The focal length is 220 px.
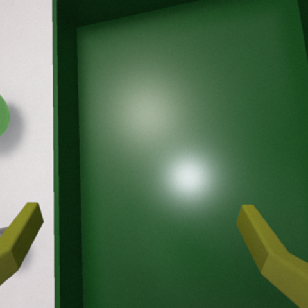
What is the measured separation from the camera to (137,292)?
0.179 metres

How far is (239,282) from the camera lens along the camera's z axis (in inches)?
6.66

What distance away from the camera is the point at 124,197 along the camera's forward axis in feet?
0.622

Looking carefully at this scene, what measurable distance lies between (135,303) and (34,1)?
313mm

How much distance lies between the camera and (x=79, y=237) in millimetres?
188

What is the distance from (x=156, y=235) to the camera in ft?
0.597

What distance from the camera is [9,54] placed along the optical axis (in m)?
0.230

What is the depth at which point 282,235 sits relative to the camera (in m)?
0.169

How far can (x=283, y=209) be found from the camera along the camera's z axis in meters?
0.171

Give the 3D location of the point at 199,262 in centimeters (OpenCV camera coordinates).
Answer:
(3.5, 8.4, 17.5)

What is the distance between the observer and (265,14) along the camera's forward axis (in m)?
0.190

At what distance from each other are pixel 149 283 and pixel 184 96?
156 millimetres

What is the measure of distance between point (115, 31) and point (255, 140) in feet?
0.522

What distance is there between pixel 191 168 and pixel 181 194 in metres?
0.023

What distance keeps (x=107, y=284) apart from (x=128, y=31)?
0.741 ft

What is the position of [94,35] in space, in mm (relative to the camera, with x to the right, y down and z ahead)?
(-58, -115, 213)

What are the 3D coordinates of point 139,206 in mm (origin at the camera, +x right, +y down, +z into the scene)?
(-13, 45, 187)

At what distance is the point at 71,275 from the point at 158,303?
0.072 m
